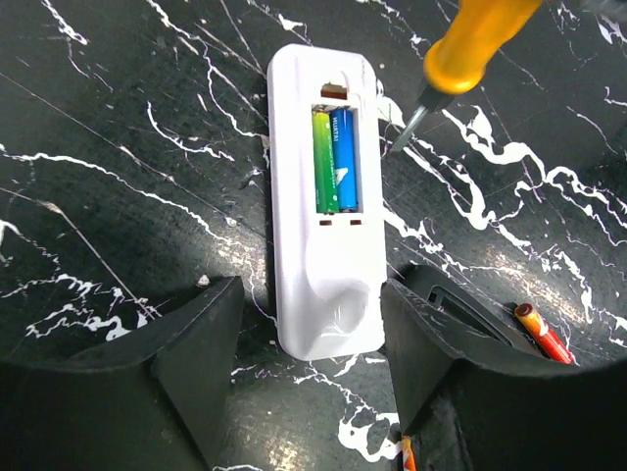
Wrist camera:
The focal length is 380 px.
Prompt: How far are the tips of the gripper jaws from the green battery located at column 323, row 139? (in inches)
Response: 2.4 inches.

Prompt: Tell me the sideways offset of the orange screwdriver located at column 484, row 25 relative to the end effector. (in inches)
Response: 1.8 inches to the right.

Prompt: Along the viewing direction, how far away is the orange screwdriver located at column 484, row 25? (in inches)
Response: 3.9 inches.

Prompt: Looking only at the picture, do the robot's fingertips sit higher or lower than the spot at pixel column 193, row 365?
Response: Higher.

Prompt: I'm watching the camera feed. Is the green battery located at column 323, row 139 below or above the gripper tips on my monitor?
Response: Above.

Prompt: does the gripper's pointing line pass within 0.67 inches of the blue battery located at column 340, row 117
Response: No.

